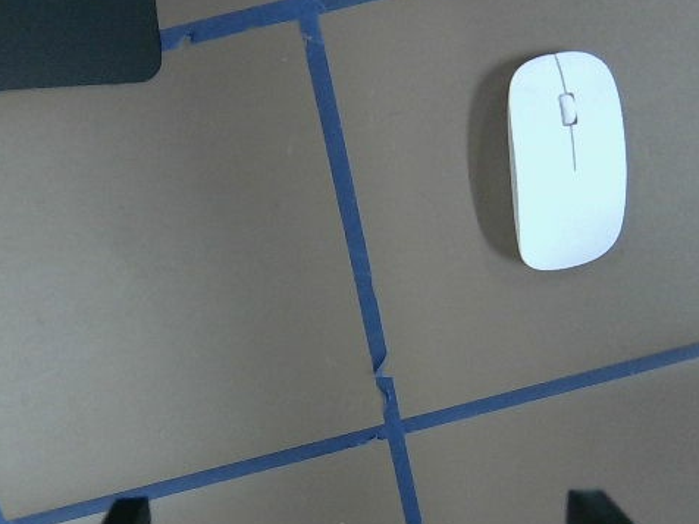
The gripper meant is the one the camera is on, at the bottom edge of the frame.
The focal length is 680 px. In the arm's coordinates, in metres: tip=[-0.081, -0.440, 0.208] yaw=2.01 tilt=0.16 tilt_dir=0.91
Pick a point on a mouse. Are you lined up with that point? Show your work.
Mouse: pixel (563, 102)
Spot straight below the gripper: (298, 279)
Error right in the picture ≈ 0.131 m
Error up in the picture ≈ 0.092 m
Picture right, in the arm's axes = (cos(yaw), sin(yaw)) = (cos(2.01), sin(2.01)) = (-0.425, 0.905)
Picture up, in the arm's axes = (-sin(yaw), cos(yaw)) = (-0.905, -0.425)
Move = error right × picture right + error up × picture up = 0.131 × (-0.425, 0.905) + 0.092 × (-0.905, -0.425) = (-0.139, 0.079) m
Target = tip + move = (-0.081, -0.440) + (-0.139, 0.079) = (-0.220, -0.361) m
Length of the move = √((-0.139)² + 0.079²) = 0.160 m
Lined up (within 0.02 m)? 0.160 ≥ 0.02, so no
